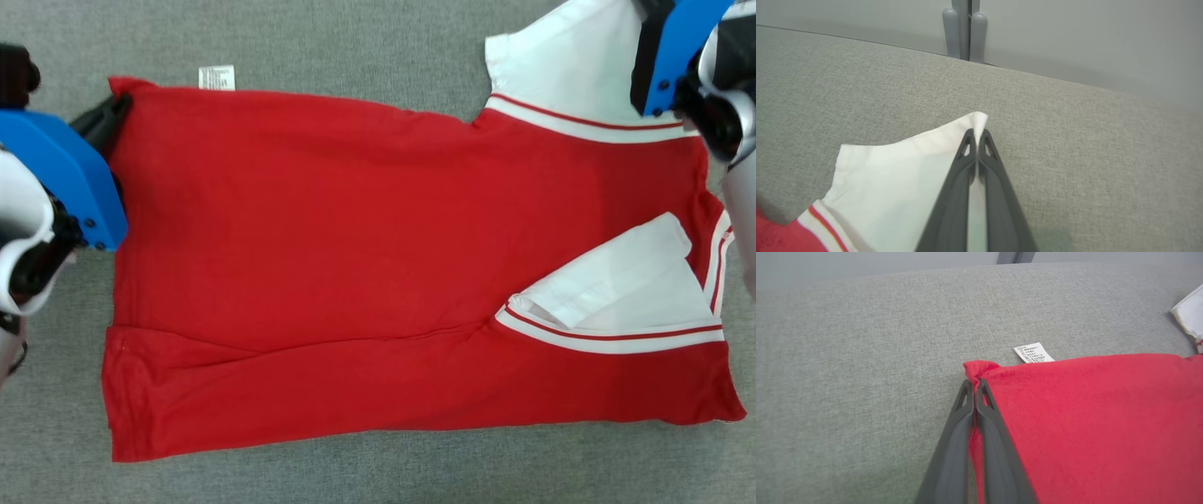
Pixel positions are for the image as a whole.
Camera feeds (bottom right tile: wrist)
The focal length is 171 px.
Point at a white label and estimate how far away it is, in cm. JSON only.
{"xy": [1034, 353], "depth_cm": 14.2}
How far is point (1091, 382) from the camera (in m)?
0.139
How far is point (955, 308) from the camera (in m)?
0.154
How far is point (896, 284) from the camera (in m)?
0.163
